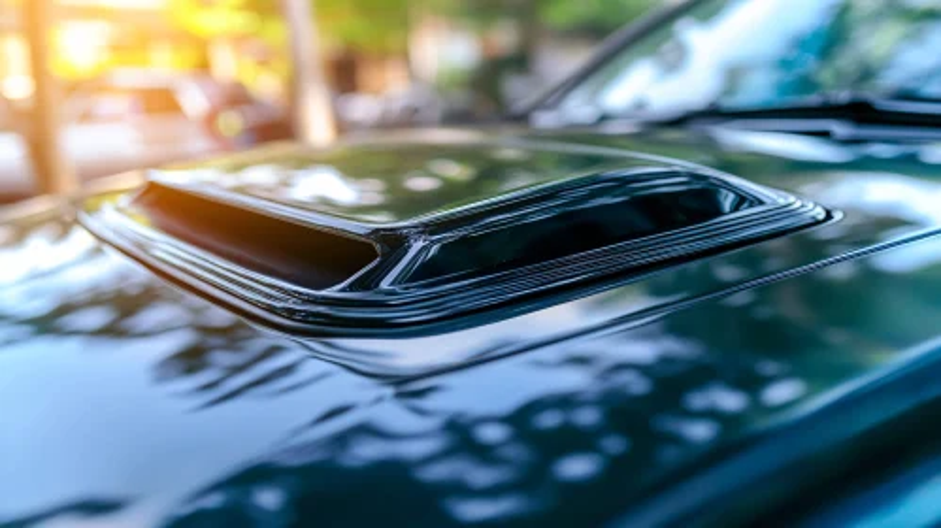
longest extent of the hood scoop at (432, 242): 55 cm.
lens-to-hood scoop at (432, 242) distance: 103 cm.
